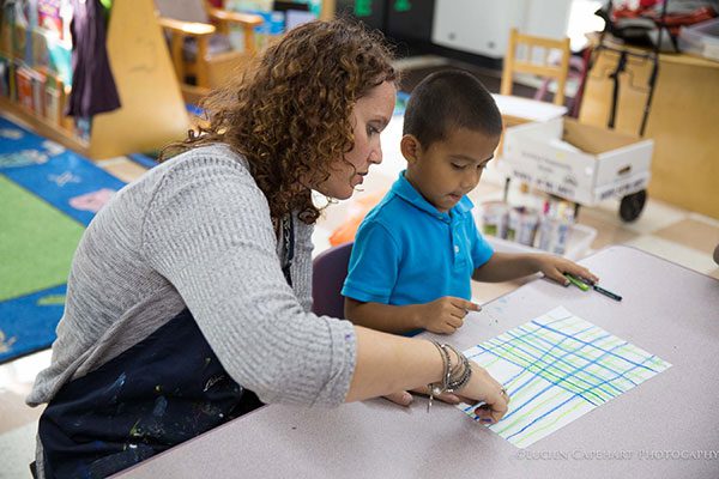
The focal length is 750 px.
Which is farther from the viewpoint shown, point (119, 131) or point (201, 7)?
point (201, 7)

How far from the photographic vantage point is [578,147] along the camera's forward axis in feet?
12.1

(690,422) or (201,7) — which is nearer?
(690,422)

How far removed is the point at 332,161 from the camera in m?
1.07

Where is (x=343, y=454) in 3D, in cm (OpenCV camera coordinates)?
(-2, 27, 94)

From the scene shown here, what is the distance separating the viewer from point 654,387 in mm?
1131

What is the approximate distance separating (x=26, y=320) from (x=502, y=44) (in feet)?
15.4

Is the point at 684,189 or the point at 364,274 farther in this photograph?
the point at 684,189

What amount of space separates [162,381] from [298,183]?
342mm

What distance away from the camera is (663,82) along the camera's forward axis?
3.84 m

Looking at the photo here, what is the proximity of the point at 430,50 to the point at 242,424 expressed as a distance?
6.11 meters

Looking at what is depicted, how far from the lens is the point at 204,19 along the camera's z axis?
4.88 metres

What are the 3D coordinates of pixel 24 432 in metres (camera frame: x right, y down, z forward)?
(-0.89, 0.52, 1.98)

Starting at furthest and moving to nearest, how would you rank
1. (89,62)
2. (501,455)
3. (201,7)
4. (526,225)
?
(201,7) → (89,62) → (526,225) → (501,455)

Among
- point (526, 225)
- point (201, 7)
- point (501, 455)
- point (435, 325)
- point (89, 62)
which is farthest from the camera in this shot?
point (201, 7)

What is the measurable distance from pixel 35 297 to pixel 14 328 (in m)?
0.21

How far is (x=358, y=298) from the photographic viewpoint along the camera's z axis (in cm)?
142

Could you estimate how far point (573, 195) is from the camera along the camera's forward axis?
10.6ft

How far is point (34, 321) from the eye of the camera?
8.10 feet

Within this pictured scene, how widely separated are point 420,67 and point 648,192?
281 cm

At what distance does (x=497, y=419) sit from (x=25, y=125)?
4245mm

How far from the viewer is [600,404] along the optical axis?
3.56ft

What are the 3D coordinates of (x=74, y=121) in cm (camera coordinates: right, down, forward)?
(-156, -65, 409)
